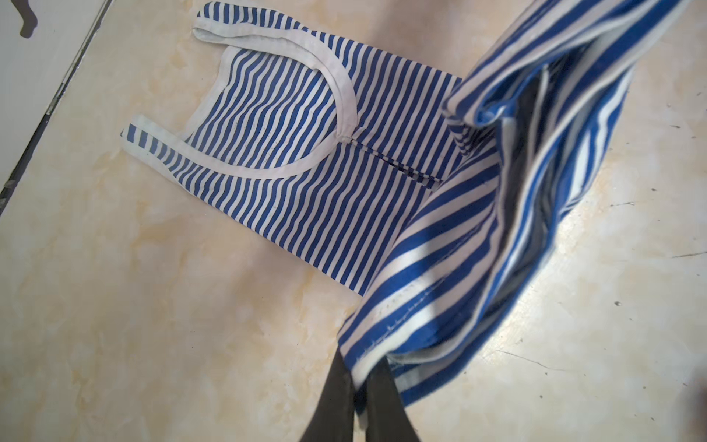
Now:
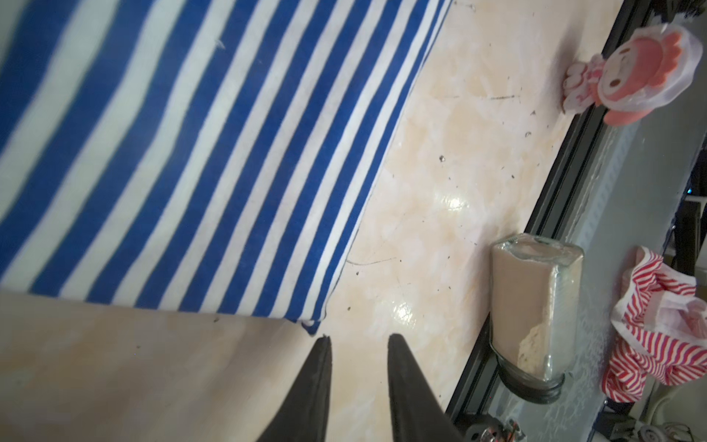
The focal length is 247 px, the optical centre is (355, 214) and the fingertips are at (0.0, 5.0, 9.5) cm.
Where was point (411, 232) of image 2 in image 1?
[592, 355]
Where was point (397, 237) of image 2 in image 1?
[579, 356]
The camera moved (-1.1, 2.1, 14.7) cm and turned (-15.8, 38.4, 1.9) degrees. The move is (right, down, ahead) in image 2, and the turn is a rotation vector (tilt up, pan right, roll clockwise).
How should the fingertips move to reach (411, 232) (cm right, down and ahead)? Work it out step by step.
Same point in image 1: (592, 355)
Lens distortion: small
With the camera's turn undone = (592, 355) rotated by (15.8, -38.4, -1.9) degrees = (372, 246)
Disparity in x = 372 - 411 = -39 px
Pixels from centre = 372 - 355 = 17 px
Depth = (focal length * move right - pixels from centre * move ahead) / disparity = (247 * (-1.1) - 17 * 14.7) / (-39) = (-271.7 - 249.9) / (-39) = -521.6 / (-39) = 13.4 cm
Right of the camera = (x - centre x) * depth / focal length = (411 - 355) * 13.4 / 247 = 3.0 cm
Down from the camera = (y - centre y) * depth / focal length = (232 - 214) * 13.4 / 247 = 1.0 cm
Offset = (right, down, depth) - fingertips = (3.0, 1.0, 13.4) - (0.0, 5.0, 9.5) = (3.0, -4.0, 3.9) cm
Is that point where the fingertips would close? no
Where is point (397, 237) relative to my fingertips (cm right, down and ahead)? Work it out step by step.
Same point in image 1: (579, 356)
Lens distortion: small
With the camera's turn undone = (579, 356) rotated by (15.8, -38.4, -1.9) degrees = (365, 249)
Disparity in x = 365 - 397 = -32 px
Pixels from centre = 365 - 355 = 10 px
Depth = (focal length * move right - pixels from centre * move ahead) / disparity = (247 * (-1.1) - 10 * 14.7) / (-32) = (-271.7 - 147) / (-32) = -418.7 / (-32) = 13.1 cm
Right of the camera = (x - centre x) * depth / focal length = (397 - 355) * 13.1 / 247 = 2.2 cm
Down from the camera = (y - centre y) * depth / focal length = (237 - 214) * 13.1 / 247 = 1.2 cm
Offset = (right, down, depth) - fingertips = (2.2, 1.2, 13.1) - (0.0, 5.0, 9.5) = (2.2, -3.8, 3.6) cm
Is that point where the fingertips would close? no
